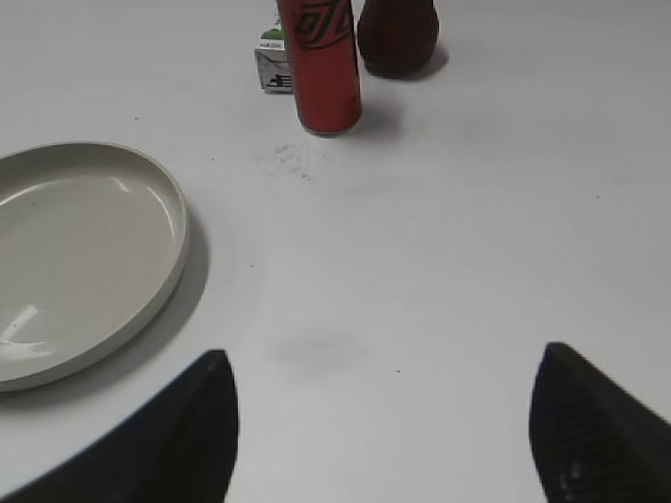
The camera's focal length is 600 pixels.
the can distance (gripper tips) ... 36.5 cm
side offset from the jaws to the plate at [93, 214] ... left 21.3 cm
